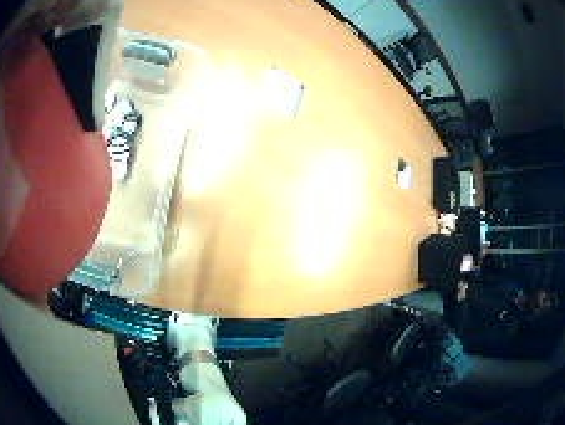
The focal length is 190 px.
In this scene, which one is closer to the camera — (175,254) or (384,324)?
(175,254)

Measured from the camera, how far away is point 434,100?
111.0cm

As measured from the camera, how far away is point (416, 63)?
63.06 inches

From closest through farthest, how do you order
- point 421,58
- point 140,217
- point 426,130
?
point 140,217
point 426,130
point 421,58

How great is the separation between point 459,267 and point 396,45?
2.66 metres

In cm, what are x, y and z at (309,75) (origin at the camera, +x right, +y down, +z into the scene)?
(9.1, -50.8, 57.5)

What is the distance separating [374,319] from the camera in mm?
2013

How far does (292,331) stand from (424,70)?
3.87 meters

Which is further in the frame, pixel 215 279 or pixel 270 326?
pixel 270 326

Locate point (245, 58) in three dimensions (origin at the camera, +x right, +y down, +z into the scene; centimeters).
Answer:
(-13.5, -47.9, 46.5)

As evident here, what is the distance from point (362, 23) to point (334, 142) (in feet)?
8.52

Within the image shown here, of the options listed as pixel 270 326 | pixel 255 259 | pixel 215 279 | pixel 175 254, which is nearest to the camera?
pixel 175 254

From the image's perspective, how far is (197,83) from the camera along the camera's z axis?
27.9cm

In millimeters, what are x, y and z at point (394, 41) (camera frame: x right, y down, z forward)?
(1518, -2379, 1602)

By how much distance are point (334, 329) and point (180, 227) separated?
1.88m

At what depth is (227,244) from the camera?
487 millimetres

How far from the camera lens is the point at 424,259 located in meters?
0.96

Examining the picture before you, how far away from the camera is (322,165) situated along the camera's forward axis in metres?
0.62

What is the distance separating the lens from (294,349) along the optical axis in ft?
4.92

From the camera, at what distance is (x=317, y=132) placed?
0.60 m

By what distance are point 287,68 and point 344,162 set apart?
411mm

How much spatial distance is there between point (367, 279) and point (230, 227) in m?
0.62

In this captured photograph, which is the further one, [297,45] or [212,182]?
[297,45]
